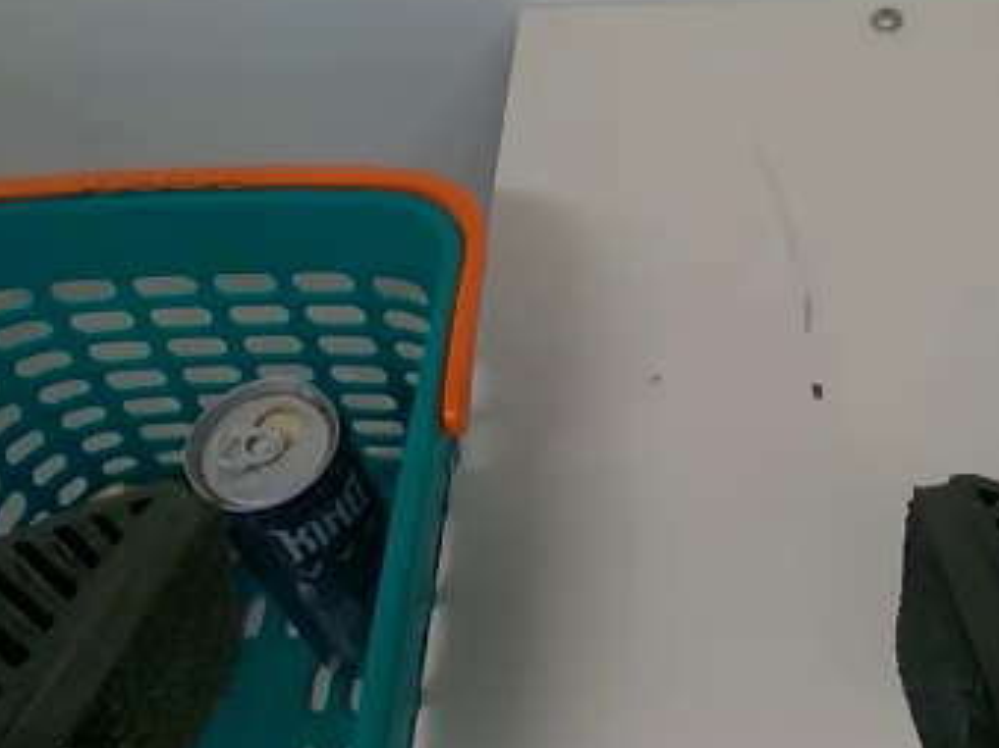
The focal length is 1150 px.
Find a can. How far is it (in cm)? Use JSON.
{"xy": [272, 454], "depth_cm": 39.6}
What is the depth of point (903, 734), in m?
0.34
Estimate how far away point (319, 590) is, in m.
0.43
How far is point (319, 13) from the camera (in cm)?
54.9
